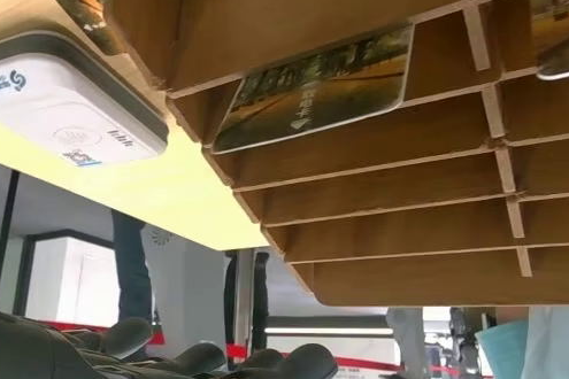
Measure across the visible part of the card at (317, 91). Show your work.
Actual span ≈ 5.3 cm
Endpoints: (225, 118), (407, 65)
Apparent span = sqrt((407 - 225)^2 + (118 - 65)^2) = 190 px
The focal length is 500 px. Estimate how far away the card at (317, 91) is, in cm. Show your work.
Distance from the camera = focal length * actual span / apparent span = 500 * 5.3 / 190 = 13.9 cm
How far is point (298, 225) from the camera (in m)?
0.241
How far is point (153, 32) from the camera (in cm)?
17.6
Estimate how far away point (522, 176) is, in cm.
17.2
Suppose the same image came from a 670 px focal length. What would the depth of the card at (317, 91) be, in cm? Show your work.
Distance from the camera = focal length * actual span / apparent span = 670 * 5.3 / 190 = 18.7 cm
